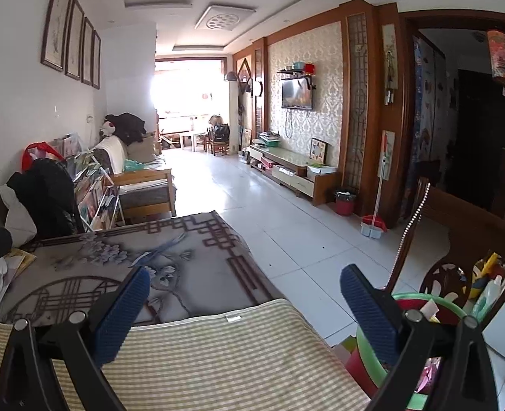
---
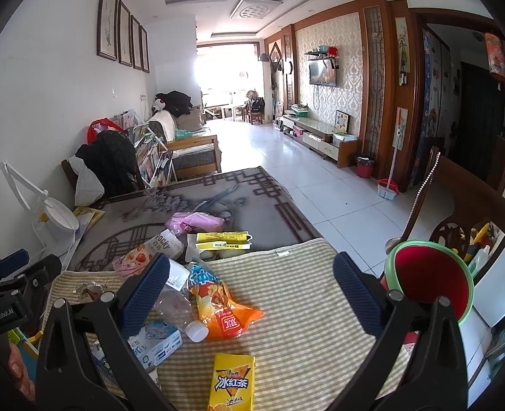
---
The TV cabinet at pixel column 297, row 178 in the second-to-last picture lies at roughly 2.83 m from the camera.
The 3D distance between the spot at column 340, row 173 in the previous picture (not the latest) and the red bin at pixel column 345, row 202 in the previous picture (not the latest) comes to 0.43 m.
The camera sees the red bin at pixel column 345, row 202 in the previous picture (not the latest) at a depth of 2.33 m.
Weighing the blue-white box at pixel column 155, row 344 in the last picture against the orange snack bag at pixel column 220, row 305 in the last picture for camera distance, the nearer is the blue-white box.
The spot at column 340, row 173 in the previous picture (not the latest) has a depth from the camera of 2.60 m.
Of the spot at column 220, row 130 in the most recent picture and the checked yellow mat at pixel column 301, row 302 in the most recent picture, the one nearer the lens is the checked yellow mat at pixel column 301, row 302 in the most recent picture.
